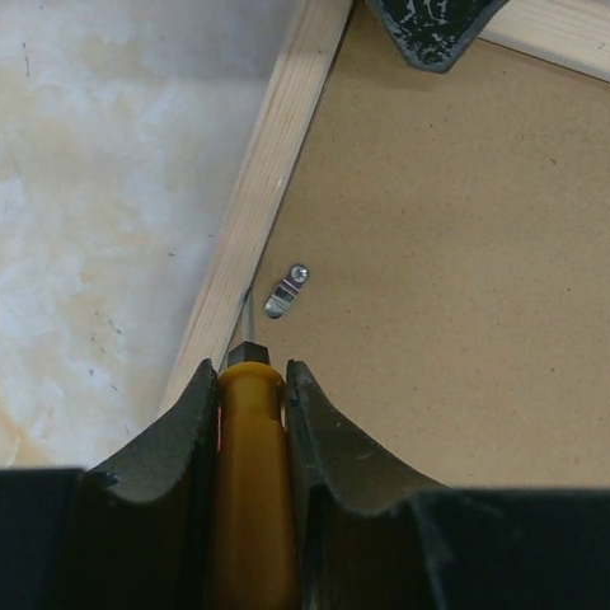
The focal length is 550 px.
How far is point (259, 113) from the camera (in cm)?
18.5
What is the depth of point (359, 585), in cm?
5.6
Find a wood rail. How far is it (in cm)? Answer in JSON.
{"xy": [270, 191], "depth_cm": 19.0}
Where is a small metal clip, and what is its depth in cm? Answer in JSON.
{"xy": [285, 290], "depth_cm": 19.8}
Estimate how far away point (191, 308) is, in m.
0.220
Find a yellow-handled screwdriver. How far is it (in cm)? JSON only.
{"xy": [257, 483], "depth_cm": 10.0}
